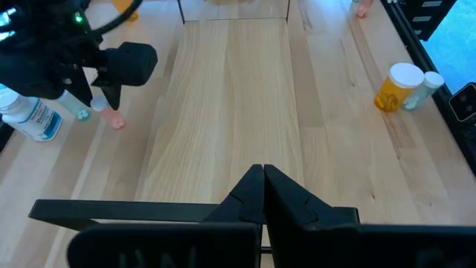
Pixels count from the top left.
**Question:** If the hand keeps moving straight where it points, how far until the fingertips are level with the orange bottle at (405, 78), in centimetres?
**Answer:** 25.1 centimetres

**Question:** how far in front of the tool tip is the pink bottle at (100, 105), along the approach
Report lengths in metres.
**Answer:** 0.250 metres

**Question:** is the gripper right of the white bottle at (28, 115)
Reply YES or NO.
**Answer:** YES

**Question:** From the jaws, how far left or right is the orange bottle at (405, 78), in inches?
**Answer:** right 8.8 inches

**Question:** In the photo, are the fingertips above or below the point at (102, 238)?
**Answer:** above

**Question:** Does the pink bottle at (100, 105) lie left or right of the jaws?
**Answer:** left

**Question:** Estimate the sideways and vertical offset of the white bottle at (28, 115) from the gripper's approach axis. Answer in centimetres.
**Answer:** left 32.3 centimetres, down 3.6 centimetres

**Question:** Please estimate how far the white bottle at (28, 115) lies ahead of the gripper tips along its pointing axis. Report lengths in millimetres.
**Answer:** 243 millimetres

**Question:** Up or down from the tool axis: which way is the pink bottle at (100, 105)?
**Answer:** down

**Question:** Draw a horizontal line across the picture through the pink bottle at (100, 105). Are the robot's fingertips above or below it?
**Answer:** below

